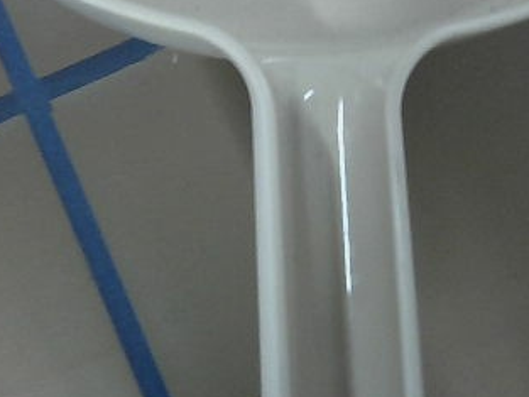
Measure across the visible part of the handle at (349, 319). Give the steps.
Actual span ≈ 2.9 cm
Endpoints: (261, 325), (414, 316)
Apparent span = √((414 − 261)² + (325 − 316)²) = 153 px
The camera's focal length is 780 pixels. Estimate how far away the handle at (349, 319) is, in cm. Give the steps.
Depth = focal length × actual span / apparent span = 780 × 2.9 / 153 = 14.8 cm
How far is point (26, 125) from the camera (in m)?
0.319
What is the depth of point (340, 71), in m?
0.158
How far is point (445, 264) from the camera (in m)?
0.316
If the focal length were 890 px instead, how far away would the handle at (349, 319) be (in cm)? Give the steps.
Depth = focal length × actual span / apparent span = 890 × 2.9 / 153 = 16.9 cm
